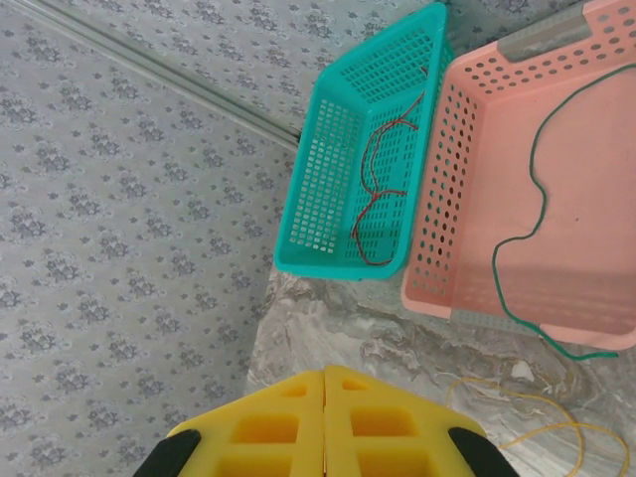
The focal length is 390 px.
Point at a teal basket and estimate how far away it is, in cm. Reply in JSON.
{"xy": [318, 180], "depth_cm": 63.8}
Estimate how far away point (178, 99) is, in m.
0.78
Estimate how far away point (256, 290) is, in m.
0.86
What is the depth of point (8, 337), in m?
0.60
